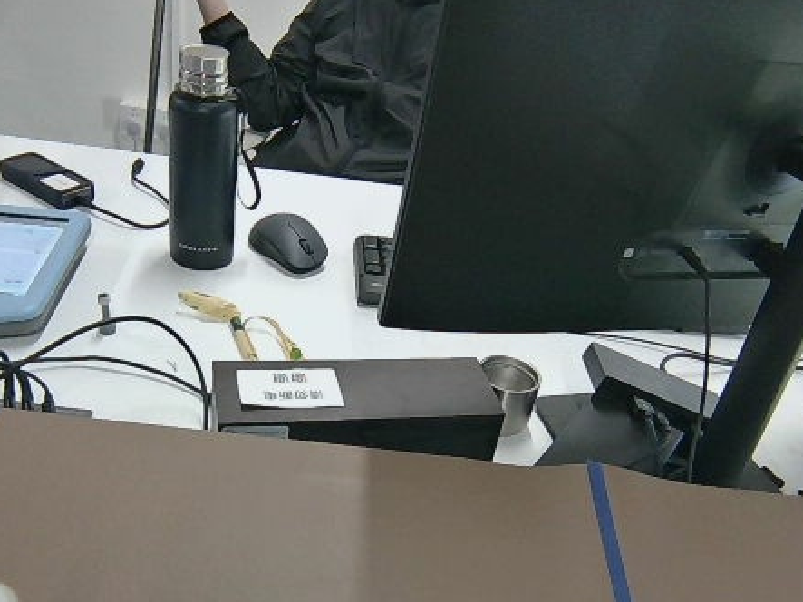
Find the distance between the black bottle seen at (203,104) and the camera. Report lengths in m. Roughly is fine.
0.82 m, roughly.
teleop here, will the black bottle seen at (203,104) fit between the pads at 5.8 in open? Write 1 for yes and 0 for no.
1
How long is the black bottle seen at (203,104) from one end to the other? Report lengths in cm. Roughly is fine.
That's around 23 cm.
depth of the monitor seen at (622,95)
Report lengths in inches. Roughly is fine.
Looks like 21 in.
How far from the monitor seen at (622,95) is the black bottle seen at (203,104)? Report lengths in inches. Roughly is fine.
The distance is about 18 in.
